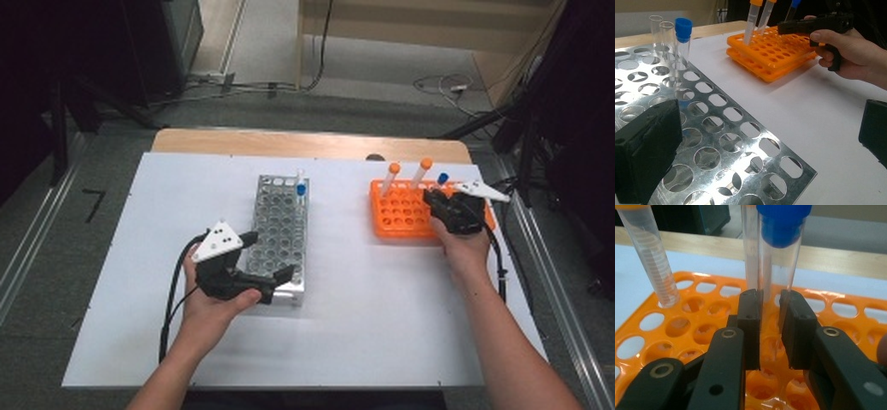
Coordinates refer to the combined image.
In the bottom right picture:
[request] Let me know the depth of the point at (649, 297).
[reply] 15.4 cm from the camera.
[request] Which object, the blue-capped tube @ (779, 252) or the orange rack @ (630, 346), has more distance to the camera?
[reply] I think the orange rack.
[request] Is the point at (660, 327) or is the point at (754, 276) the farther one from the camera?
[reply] The point at (660, 327).
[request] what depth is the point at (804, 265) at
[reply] Close to 29.0 cm.
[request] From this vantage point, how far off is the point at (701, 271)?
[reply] That's 26.1 cm.
